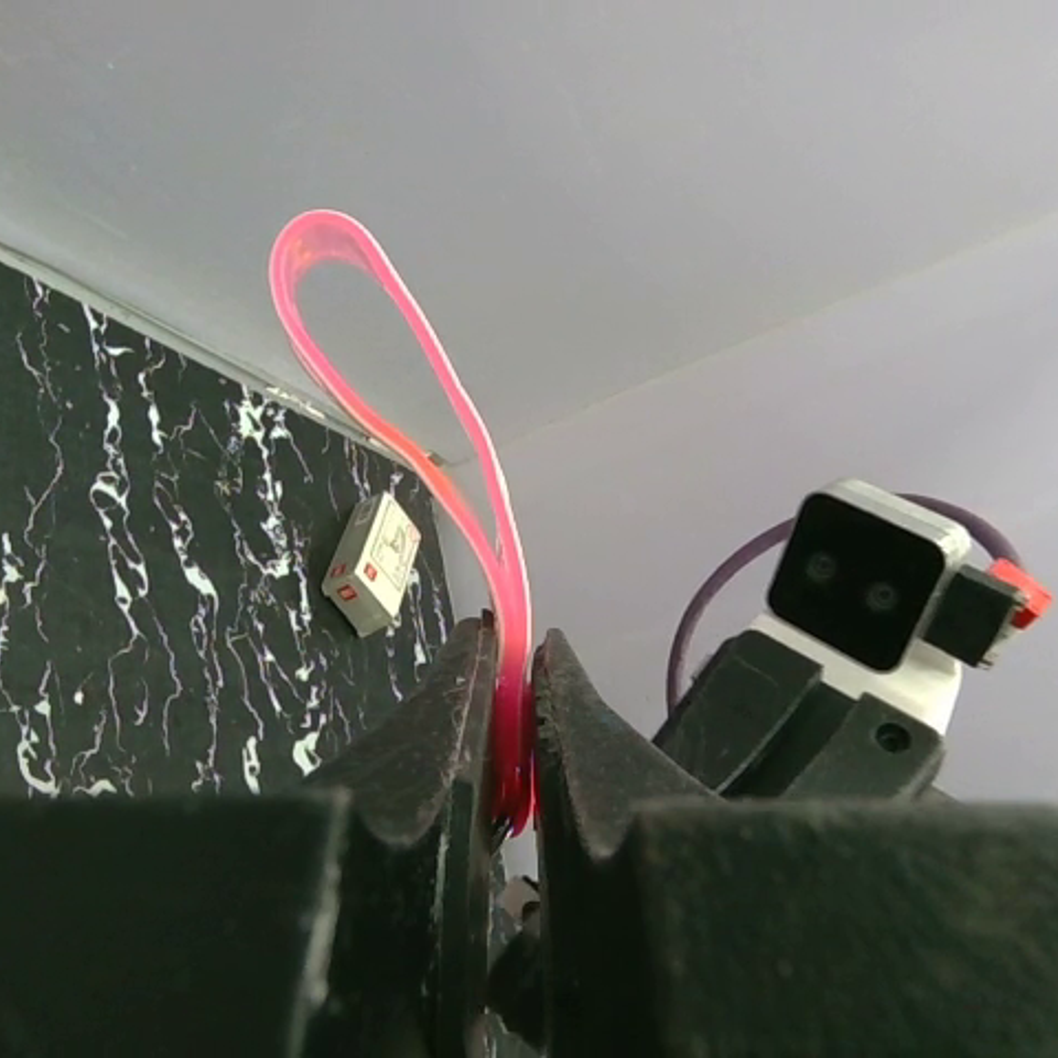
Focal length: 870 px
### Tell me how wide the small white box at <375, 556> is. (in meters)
It measures about 0.062 m.

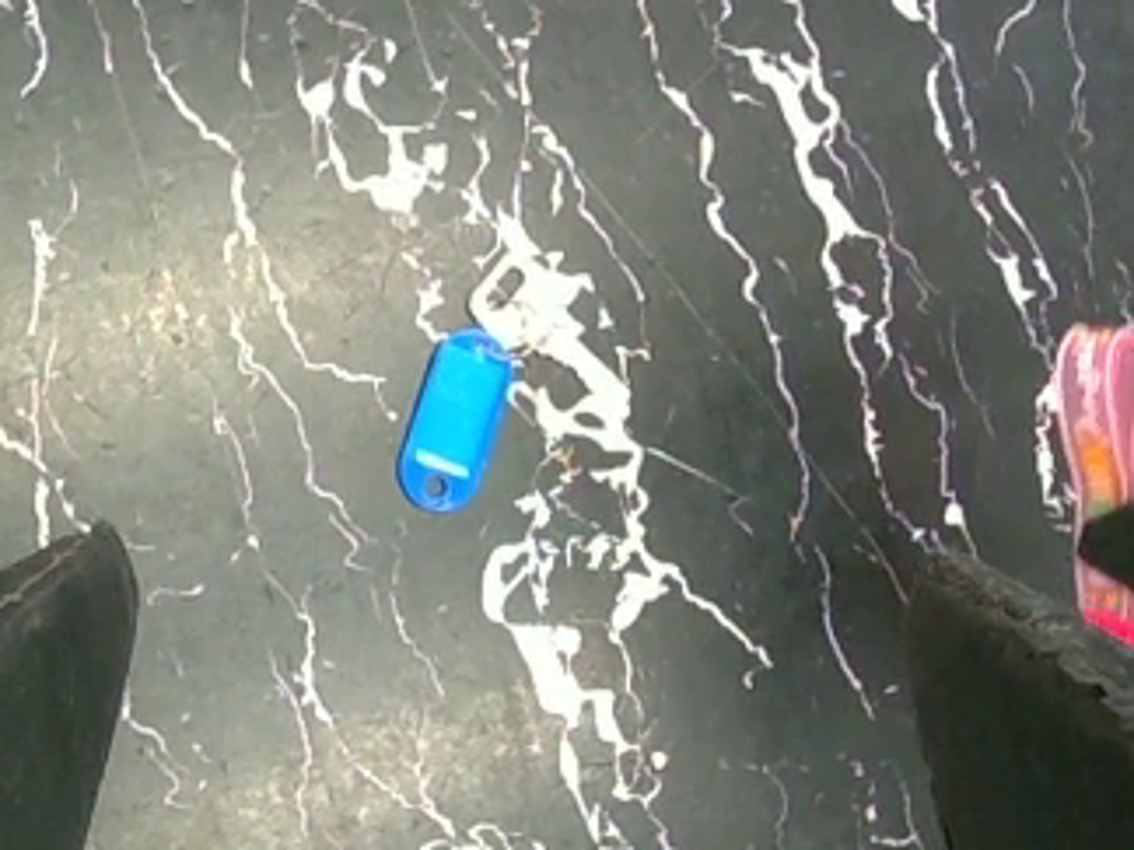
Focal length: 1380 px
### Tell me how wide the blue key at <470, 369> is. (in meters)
It measures about 0.022 m.

